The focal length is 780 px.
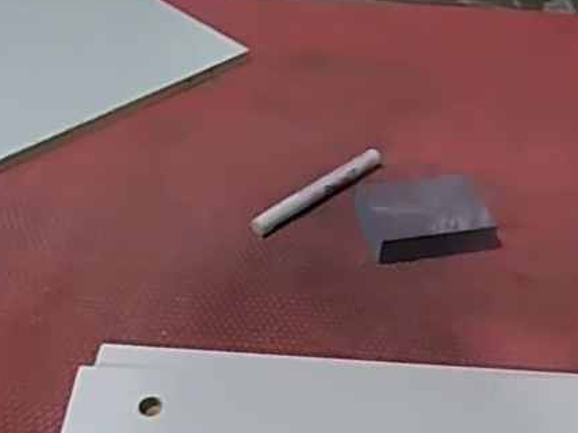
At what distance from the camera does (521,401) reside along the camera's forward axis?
0.497 meters

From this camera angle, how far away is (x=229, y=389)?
50.8cm

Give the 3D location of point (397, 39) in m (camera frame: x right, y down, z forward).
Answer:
(0.119, -0.194, 0.855)

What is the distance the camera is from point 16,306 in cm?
57.4

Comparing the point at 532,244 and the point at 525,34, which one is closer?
the point at 532,244

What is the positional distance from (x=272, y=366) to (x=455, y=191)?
8.92 inches

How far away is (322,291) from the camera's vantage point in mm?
599

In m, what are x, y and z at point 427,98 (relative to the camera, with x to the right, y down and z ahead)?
(0.137, -0.117, 0.766)

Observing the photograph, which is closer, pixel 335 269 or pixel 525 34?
pixel 335 269

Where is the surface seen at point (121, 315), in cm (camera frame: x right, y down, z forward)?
(-12.3, 7.3, 57.5)

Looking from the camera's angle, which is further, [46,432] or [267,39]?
[267,39]

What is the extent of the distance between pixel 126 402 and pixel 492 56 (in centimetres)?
53.8

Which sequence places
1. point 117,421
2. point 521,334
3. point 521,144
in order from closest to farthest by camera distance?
point 117,421 < point 521,334 < point 521,144

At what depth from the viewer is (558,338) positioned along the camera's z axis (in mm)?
564

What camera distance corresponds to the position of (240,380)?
512mm

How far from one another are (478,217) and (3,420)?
14.92 inches

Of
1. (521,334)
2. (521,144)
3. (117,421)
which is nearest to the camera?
(117,421)

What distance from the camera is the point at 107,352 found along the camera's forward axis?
1.747 ft

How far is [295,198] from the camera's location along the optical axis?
2.154 feet

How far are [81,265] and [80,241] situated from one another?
0.098 ft

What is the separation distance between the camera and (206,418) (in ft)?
1.594

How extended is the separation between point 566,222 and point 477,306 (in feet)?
0.467

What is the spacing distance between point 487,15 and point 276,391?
0.599 metres
